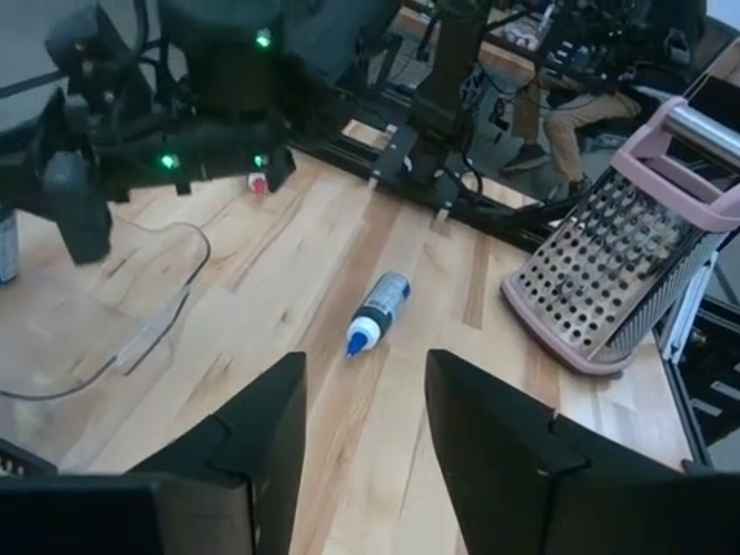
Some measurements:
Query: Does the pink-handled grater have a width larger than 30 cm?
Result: Nope.
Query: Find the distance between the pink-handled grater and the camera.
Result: About 47.0 cm.
